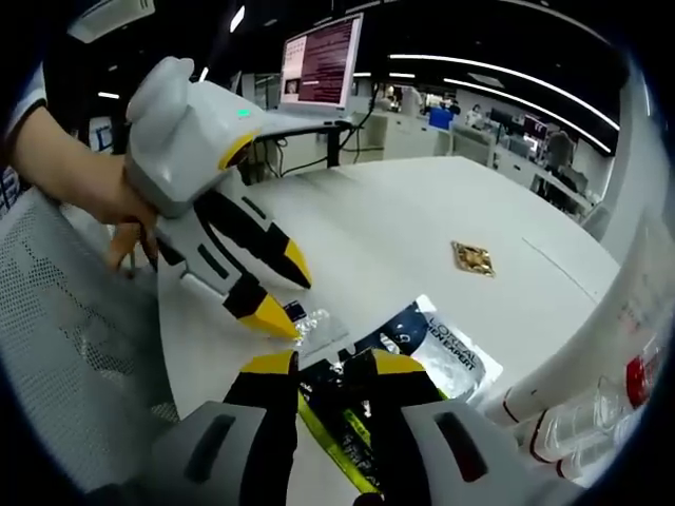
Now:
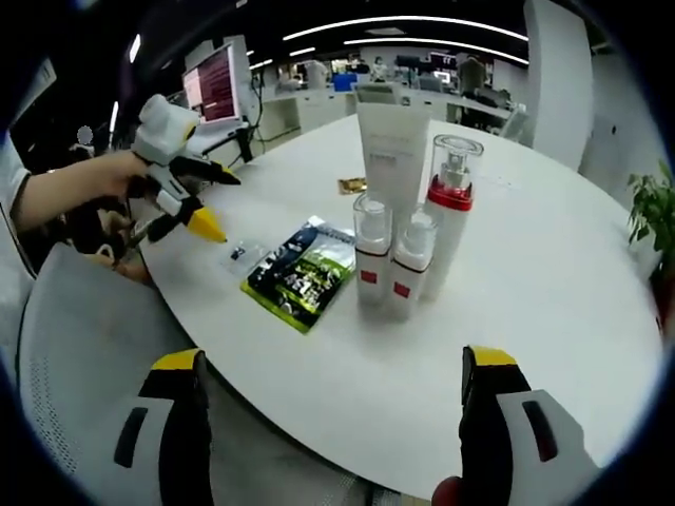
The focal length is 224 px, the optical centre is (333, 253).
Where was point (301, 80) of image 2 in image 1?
[394, 103]
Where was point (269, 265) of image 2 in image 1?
[341, 363]
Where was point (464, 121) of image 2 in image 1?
[546, 197]
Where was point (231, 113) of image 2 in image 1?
[335, 99]
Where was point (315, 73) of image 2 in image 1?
[410, 100]
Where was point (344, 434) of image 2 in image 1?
out of view
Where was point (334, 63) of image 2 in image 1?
[429, 97]
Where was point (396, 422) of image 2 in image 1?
out of view
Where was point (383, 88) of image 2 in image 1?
[479, 137]
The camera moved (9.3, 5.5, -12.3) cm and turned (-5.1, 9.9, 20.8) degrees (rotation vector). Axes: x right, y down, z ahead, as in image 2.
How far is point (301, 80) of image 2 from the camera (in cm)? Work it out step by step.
In image 1: (394, 103)
Lens distortion: too large to triangulate
Estimated depth: about 342.2 cm
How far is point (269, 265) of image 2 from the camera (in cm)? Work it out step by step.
In image 1: (341, 363)
Lens distortion: too large to triangulate
Estimated depth: about 29.4 cm
